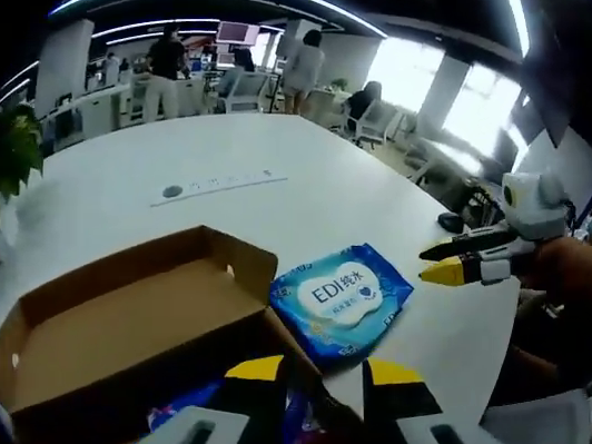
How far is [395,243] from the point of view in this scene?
0.413 m

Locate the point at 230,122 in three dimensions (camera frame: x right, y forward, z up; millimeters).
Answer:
(-250, 801, 373)

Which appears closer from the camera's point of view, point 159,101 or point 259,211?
point 259,211

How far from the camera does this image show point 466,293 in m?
0.340

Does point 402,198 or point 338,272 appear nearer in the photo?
point 338,272

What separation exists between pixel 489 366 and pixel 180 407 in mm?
409

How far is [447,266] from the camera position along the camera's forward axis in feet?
0.627

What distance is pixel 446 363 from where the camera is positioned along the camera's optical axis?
222mm

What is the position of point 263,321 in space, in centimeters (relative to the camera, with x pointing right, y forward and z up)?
(-2.5, 15.9, -7.1)

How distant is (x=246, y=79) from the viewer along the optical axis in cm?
205.9

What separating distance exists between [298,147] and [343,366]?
2.038 feet

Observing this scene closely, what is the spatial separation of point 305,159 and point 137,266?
50.5 cm

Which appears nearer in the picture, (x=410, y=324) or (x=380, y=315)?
(x=380, y=315)

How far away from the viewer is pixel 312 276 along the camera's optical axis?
262 mm

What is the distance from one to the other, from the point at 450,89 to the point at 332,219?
4.421 metres

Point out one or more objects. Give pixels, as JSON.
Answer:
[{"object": "open brown cardboard shoe box", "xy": [126, 328]}]

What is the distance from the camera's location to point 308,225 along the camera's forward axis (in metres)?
0.398

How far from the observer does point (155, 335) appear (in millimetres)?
132
